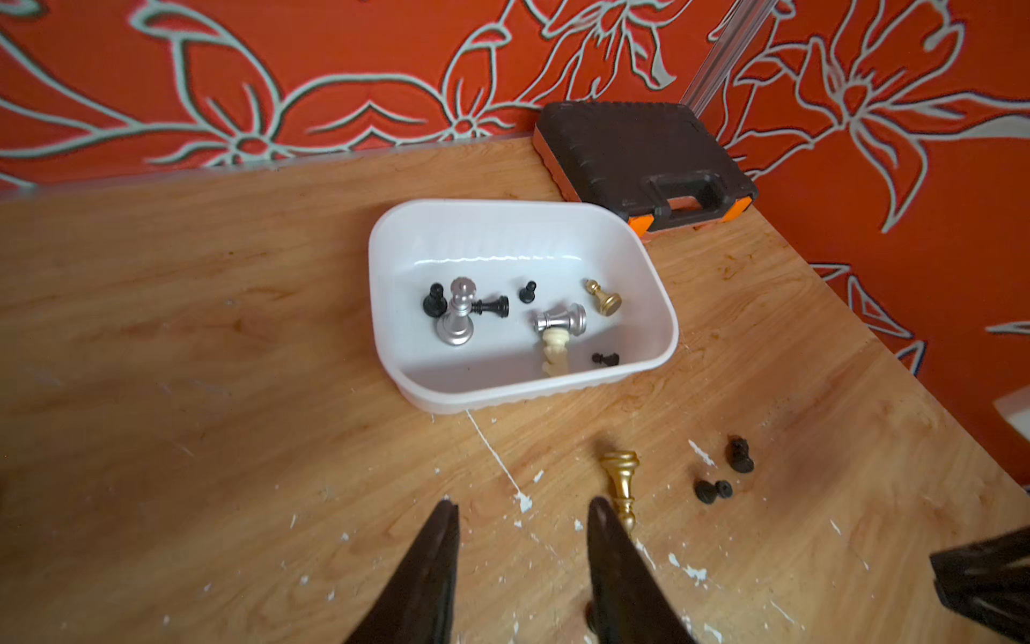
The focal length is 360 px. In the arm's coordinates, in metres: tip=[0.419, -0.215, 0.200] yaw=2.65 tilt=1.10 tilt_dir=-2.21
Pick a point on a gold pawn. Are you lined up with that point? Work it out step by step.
Gold pawn: pixel (604, 295)
Spot straight below the gripper: (447, 554)
Gap right in the picture ≈ 0.133 m
Gap up in the picture ≈ 0.209 m
Picture right, in the arm's axes = (cos(yaw), sin(yaw)) = (cos(2.65), sin(2.65)) = (-0.882, 0.472)
Picture up, in the arm's axes = (-sin(yaw), cos(yaw)) = (-0.472, -0.882)
Move = gap right × picture right + gap up × picture up = 0.133 × (-0.882, 0.472) + 0.209 × (-0.472, -0.882) = (-0.216, -0.122) m
New position = tip + move = (0.419, -0.215) + (-0.216, -0.122) = (0.203, -0.337) m
Length of the move = √((-0.216)² + (-0.122)²) = 0.248 m
Lined up (within 0.02 m)? 0.248 ≥ 0.02, so no
